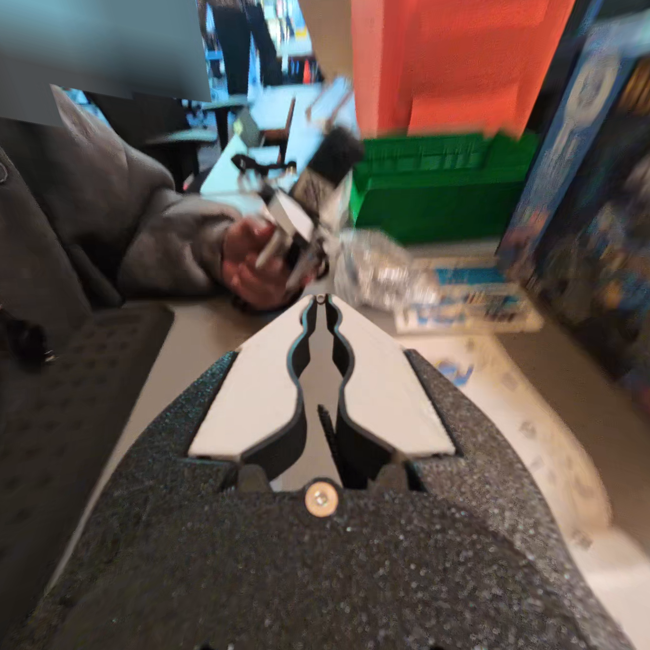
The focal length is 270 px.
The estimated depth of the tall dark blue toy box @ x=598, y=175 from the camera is 9.8 inches.
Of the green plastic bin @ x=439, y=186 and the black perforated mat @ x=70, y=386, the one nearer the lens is the black perforated mat.
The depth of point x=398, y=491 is 2.1 inches.
